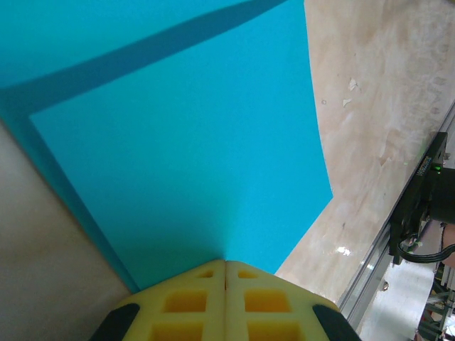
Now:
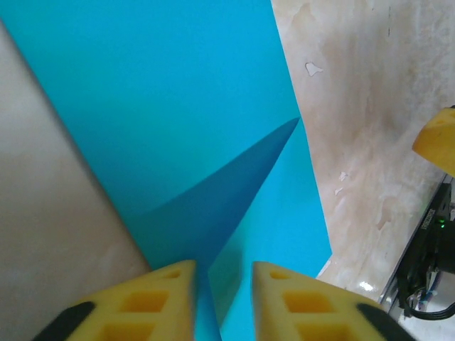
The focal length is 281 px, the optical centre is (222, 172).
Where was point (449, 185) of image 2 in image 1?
[446, 134]
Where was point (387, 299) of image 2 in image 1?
[379, 246]
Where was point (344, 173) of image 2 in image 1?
[354, 81]
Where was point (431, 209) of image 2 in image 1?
[427, 157]
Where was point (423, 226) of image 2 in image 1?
[419, 173]
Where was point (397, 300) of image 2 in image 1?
[387, 248]
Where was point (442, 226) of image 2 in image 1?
[438, 172]
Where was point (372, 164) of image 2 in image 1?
[383, 82]
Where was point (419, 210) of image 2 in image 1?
[417, 155]
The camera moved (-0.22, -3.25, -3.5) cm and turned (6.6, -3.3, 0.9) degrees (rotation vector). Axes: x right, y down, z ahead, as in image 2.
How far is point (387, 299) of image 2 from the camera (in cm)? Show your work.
Same point in image 1: (379, 246)
Lens distortion: small
Without the rotation = (379, 246) rotated by (-6.6, 3.3, -0.9) degrees = (409, 282)
Disparity in x = 409 − 387 = 22 px
Pixels from centre = 409 − 222 = 187 px
Depth = (focal length × move right − pixels from centre × move ahead) ÷ disparity = (281 × (-0.22) − 187 × (-3.5)) ÷ 22 = (-61.82 − (-654.5)) ÷ 22 = 592.68 ÷ 22 = 26.9 cm
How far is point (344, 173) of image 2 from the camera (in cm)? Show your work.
Same point in image 1: (354, 81)
Lens distortion: small
Without the rotation = (354, 81) rotated by (-6.6, 3.3, -0.9) degrees = (369, 111)
Disparity in y = 111 − 173 = -62 px
Pixels from centre = 111 − 172 = -61 px
Depth = (focal length × move down − pixels from centre × move ahead) ÷ disparity = (281 × (-3.25) − (-61) × (-3.5)) ÷ (-62) = (-913.25 − 213.5) ÷ (-62) = -1126.75 ÷ (-62) = 18.2 cm
